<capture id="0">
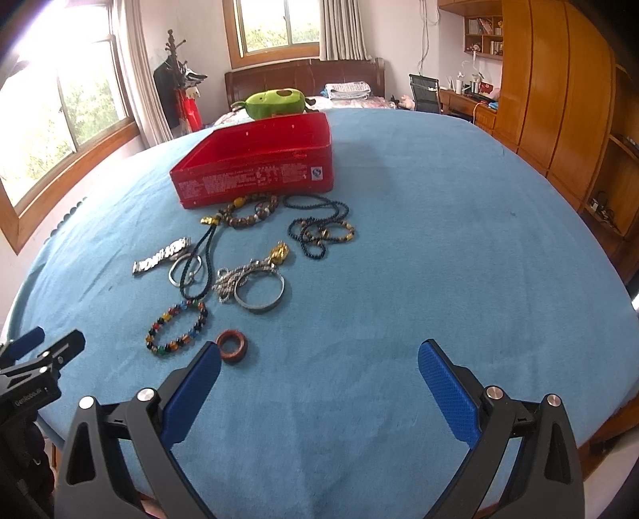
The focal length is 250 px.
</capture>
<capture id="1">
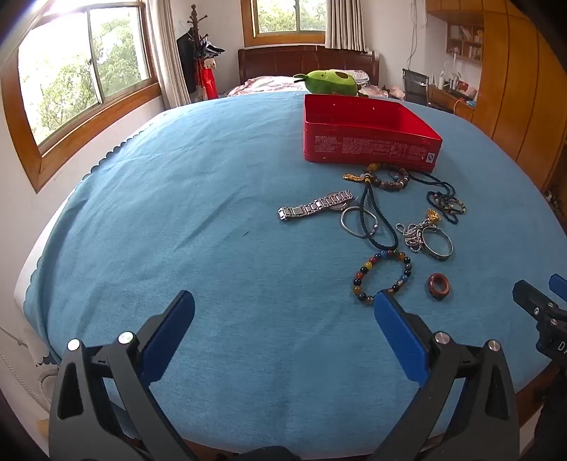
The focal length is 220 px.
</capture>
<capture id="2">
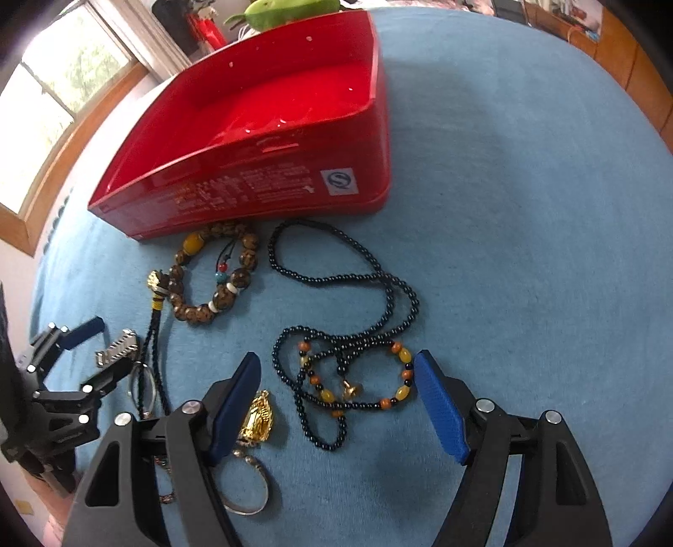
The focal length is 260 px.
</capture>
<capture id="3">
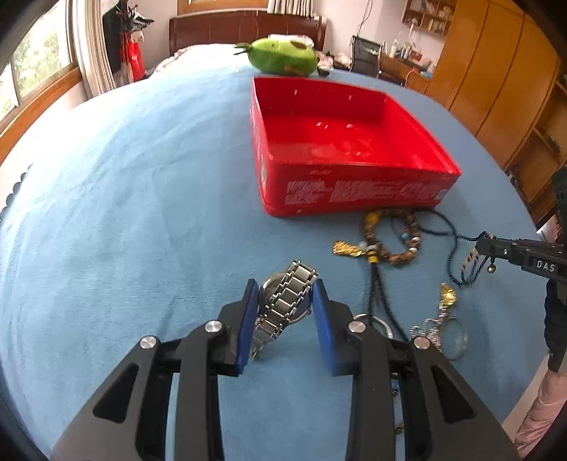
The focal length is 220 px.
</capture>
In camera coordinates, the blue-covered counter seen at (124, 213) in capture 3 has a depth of 0.20m.
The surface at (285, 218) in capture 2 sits 0.15m from the camera.
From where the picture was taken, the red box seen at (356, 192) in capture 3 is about 0.20m away.
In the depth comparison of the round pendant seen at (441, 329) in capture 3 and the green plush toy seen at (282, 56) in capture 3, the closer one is the round pendant.
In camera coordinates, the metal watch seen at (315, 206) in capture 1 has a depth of 0.27m.
